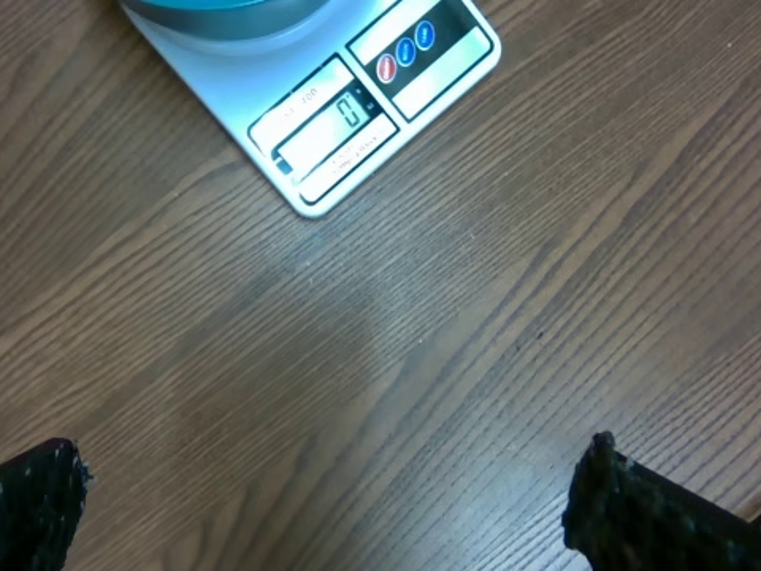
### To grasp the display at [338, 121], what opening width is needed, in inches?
0.9 inches

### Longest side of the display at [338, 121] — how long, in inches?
2.1 inches

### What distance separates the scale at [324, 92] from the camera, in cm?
28.5 centimeters

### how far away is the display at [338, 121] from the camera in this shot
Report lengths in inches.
11.3 inches

